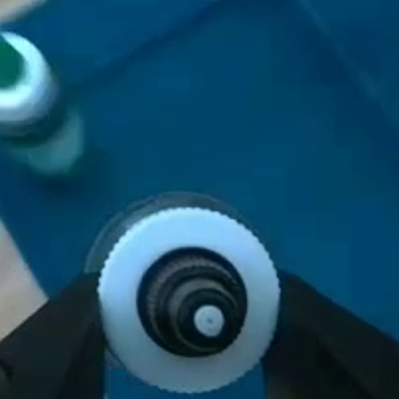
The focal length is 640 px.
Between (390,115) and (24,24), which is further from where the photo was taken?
(390,115)

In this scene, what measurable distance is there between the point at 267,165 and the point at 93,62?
96 mm

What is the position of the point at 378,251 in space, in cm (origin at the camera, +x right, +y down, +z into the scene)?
(8.0, 2.4, 30.2)

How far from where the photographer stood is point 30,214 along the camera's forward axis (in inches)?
11.06

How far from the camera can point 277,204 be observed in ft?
1.000

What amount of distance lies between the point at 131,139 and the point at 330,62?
0.343ft

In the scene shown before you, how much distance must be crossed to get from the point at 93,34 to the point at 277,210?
11.7cm

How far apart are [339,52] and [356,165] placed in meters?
0.057

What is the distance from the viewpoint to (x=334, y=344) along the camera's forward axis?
0.260 feet

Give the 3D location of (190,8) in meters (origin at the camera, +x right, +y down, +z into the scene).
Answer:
(-0.005, -0.094, 0.316)

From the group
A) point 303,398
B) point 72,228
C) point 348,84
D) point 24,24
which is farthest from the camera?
point 348,84

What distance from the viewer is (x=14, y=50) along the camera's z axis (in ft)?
0.670

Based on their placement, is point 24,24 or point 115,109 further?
point 115,109

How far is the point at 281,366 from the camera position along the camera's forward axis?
94 millimetres

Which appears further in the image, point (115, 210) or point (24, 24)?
point (115, 210)

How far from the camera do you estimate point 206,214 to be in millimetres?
97

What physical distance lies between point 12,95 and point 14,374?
15.5cm

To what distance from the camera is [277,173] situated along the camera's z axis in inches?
12.12

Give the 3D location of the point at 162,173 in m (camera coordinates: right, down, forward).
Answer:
(-0.018, -0.013, 0.305)

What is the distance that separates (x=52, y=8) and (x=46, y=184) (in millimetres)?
85

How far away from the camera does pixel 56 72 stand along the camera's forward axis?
29.2 centimetres

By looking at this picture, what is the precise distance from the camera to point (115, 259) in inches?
3.77

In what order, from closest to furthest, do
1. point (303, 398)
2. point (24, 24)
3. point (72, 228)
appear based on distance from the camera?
point (303, 398) → point (24, 24) → point (72, 228)
